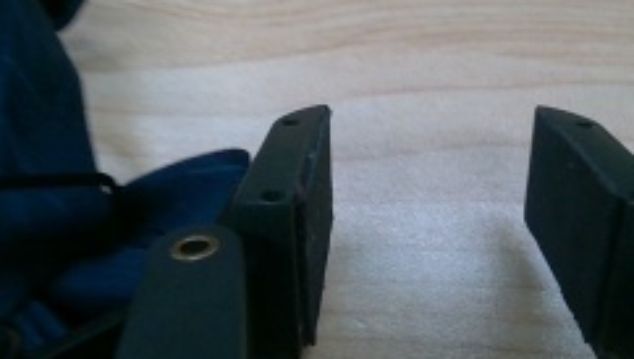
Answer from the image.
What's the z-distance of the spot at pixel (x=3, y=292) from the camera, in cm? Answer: about 9.3 cm
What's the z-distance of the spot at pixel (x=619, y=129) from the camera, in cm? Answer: about 12.4 cm
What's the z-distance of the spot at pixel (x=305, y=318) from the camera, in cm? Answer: about 7.8 cm
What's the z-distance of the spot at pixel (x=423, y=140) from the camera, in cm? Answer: about 12.9 cm
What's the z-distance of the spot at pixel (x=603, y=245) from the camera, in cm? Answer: about 7.1 cm
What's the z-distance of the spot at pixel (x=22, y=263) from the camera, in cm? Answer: about 9.4 cm
